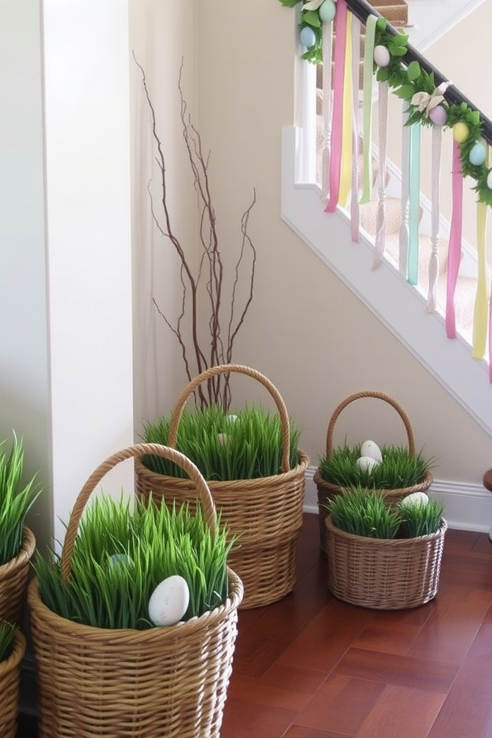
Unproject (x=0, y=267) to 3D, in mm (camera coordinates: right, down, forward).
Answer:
(-491, -203, 2034)

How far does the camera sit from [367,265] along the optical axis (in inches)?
132

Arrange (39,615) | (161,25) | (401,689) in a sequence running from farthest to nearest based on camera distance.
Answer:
(161,25) > (401,689) > (39,615)

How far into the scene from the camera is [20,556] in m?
1.90

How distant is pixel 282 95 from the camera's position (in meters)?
3.40

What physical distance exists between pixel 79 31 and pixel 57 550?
106 cm

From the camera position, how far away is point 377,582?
268cm

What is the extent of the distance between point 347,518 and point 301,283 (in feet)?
3.30

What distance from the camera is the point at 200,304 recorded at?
11.8ft

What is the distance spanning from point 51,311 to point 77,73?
19.2 inches

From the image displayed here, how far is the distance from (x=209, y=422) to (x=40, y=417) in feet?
2.71

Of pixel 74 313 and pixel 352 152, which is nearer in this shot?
pixel 74 313

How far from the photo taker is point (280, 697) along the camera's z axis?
2230mm

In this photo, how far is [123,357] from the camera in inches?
90.1

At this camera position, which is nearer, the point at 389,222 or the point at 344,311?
the point at 344,311

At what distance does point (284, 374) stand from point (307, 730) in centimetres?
161

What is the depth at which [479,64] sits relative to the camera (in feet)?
17.7

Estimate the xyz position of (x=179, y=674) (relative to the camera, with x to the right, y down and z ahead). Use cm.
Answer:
(-12, 53, 182)

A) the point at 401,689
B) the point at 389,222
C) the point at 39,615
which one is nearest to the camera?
the point at 39,615

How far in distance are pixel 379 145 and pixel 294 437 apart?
1.00m

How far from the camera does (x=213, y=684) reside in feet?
6.28

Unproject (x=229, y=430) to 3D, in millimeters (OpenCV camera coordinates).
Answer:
(-44, 164, 2754)

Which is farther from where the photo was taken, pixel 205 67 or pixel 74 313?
pixel 205 67
